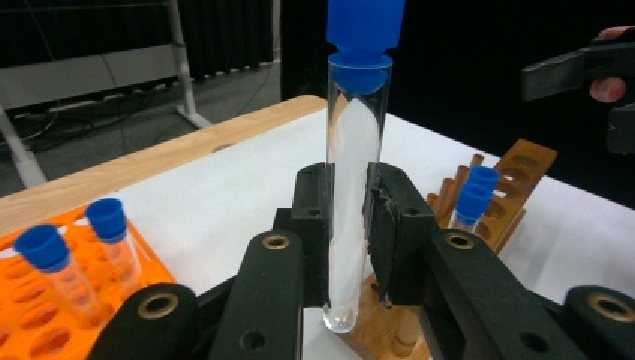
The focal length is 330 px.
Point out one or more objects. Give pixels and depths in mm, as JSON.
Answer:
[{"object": "upright blue-capped tube", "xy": [352, 186], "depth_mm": 76}]

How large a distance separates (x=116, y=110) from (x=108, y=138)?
0.322 metres

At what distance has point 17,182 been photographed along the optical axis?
1.290m

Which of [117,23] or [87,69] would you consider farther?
[117,23]

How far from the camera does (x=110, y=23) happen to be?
165.7cm

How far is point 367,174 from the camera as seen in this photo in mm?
75

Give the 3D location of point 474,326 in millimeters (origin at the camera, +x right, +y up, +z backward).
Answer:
(25, -23, -51)

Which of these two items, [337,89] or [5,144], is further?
[5,144]

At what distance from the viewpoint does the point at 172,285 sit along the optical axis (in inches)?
2.48

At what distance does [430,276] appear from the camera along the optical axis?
7.2 cm

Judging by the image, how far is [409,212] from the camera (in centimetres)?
7.5

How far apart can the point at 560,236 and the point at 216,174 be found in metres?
0.380

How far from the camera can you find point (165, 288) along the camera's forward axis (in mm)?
62

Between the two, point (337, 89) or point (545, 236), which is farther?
point (545, 236)

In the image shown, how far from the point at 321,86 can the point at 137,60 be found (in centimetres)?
88.0

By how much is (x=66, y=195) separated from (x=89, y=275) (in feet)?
0.699

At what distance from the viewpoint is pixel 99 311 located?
185 millimetres

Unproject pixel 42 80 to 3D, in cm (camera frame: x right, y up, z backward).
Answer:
(-111.5, 40.7, -130.9)
